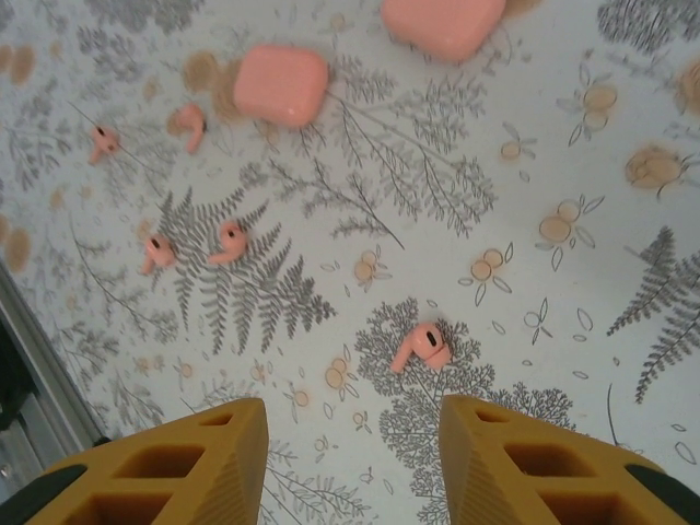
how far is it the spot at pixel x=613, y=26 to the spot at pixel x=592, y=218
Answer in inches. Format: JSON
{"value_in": 3.4}
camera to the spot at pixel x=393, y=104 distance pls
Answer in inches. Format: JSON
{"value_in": 9.2}
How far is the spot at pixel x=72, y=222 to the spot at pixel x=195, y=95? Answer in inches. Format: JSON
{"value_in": 6.1}
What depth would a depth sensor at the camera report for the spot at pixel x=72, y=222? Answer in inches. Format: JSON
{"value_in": 13.8}
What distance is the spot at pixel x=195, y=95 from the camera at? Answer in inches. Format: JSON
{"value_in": 11.9}
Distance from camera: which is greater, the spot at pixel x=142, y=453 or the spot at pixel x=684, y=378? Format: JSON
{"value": "spot at pixel x=684, y=378"}
